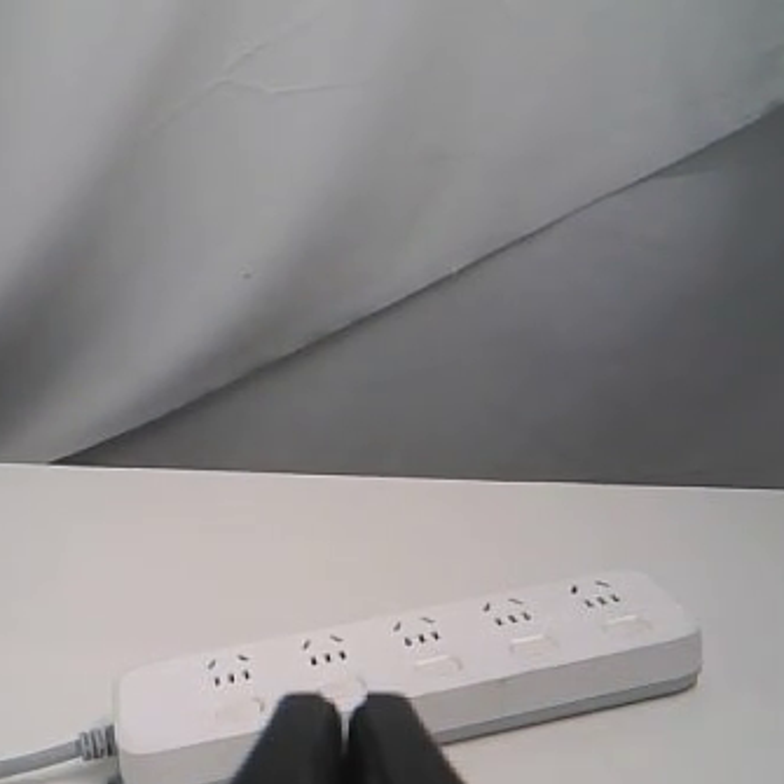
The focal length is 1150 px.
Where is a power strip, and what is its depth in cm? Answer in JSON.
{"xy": [504, 661], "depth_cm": 46.4}
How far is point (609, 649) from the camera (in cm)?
46.6
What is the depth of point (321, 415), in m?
0.940
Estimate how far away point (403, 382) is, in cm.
91.2
